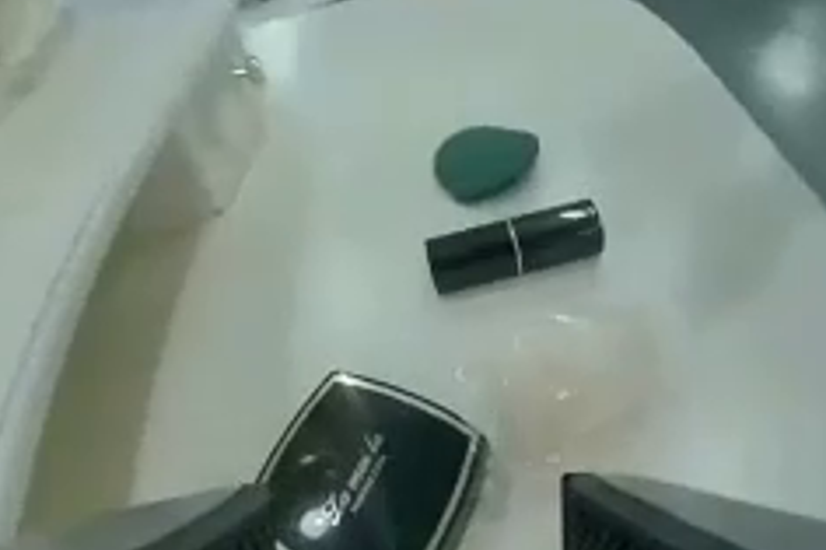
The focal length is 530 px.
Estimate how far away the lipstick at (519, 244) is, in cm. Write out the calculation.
Physical size ≈ 7.4 cm
Endpoints: (428, 268), (598, 225)
Size in pixels = sqrt((598 - 428)^2 + (268 - 225)^2) = 175 px
Distance = focal length * physical size / size in pixels = 530 * 7.4 / 175 = 22.4 cm
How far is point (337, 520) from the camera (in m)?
0.151
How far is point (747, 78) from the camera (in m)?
1.508
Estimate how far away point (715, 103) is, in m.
0.278
